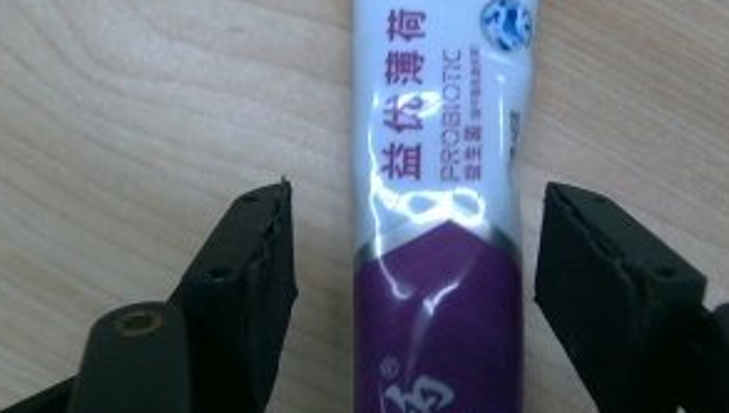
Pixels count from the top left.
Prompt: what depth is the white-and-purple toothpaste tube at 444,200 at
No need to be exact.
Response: About 11 cm.

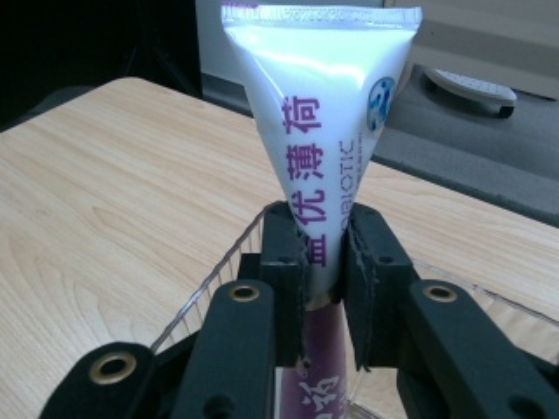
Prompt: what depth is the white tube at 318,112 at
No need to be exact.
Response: About 8 cm.

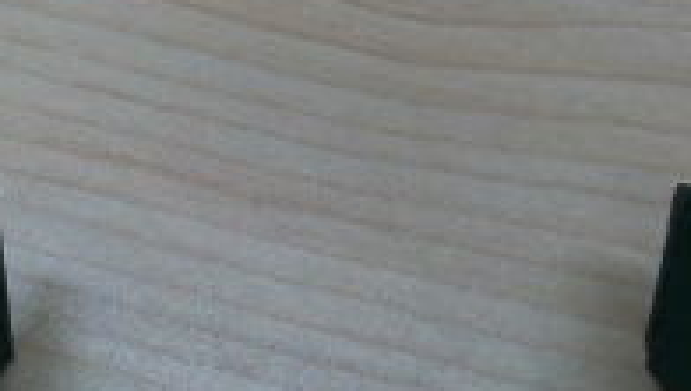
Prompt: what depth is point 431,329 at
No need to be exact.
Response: About 11 cm.

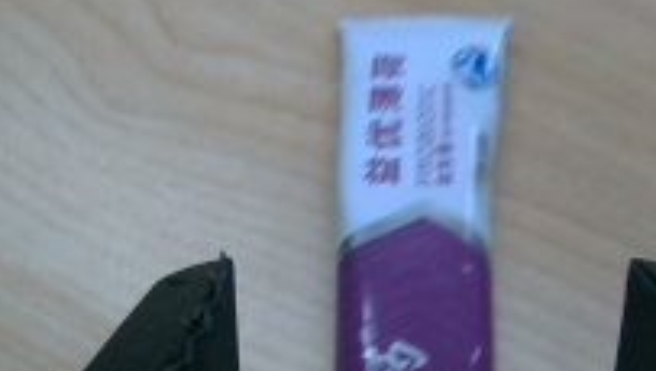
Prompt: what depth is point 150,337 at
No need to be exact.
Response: About 8 cm.

